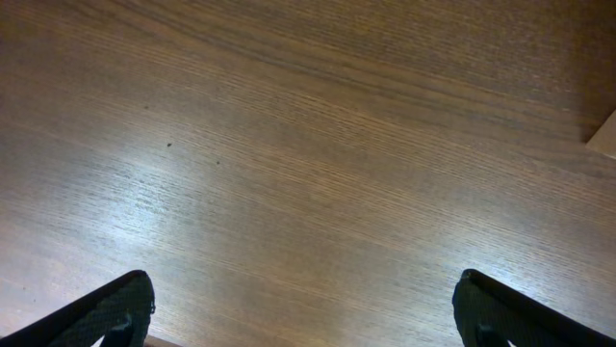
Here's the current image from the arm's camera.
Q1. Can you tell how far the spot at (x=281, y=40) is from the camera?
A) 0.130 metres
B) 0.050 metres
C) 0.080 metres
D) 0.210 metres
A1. D)

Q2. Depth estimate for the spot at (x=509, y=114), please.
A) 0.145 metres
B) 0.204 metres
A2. B)

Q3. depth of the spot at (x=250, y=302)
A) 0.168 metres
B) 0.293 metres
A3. B)

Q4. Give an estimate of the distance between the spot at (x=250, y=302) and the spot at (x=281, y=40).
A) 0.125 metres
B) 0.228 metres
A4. B)

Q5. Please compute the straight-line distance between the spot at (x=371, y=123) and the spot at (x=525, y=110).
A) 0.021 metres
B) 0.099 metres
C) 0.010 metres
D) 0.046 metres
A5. B)

